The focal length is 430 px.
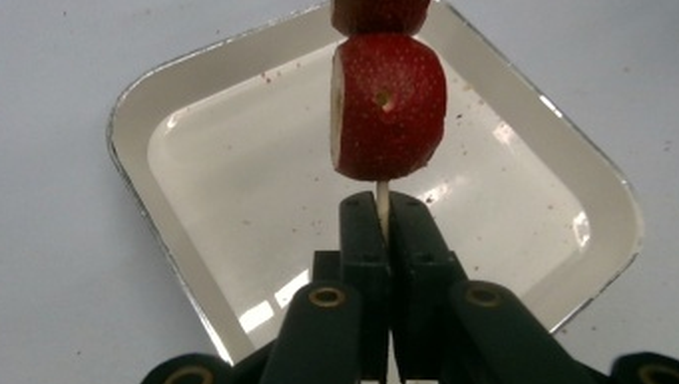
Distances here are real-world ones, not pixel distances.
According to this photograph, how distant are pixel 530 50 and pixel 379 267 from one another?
18.2cm

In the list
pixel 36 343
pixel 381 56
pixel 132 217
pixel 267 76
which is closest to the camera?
pixel 381 56

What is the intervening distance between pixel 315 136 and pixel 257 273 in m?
0.059

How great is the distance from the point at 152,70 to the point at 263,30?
0.046 m

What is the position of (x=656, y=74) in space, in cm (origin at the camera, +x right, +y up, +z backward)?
(15.7, 5.8, -21.7)

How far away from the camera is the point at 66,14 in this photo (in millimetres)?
187

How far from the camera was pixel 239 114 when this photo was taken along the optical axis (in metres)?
0.171

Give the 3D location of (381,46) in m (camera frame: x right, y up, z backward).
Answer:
(0.008, 0.026, -0.080)

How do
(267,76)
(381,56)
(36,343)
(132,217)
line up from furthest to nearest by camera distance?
(267,76)
(132,217)
(36,343)
(381,56)

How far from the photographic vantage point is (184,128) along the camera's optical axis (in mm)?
165

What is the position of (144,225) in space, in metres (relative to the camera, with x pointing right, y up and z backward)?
(-0.068, -0.012, -0.148)

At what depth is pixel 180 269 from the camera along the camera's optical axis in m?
0.125

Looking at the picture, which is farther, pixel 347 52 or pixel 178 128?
pixel 178 128

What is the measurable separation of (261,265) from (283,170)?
37 mm

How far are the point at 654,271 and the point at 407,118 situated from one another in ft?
0.477

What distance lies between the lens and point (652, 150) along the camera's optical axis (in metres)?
0.194

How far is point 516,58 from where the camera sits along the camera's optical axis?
20.9 centimetres

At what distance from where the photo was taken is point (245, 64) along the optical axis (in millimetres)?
175

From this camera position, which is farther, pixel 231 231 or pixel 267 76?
pixel 267 76

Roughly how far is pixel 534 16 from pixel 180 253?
8.14 inches

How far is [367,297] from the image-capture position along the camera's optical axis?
0.077m

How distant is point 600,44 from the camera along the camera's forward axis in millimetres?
222

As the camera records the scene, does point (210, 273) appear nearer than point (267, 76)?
Yes
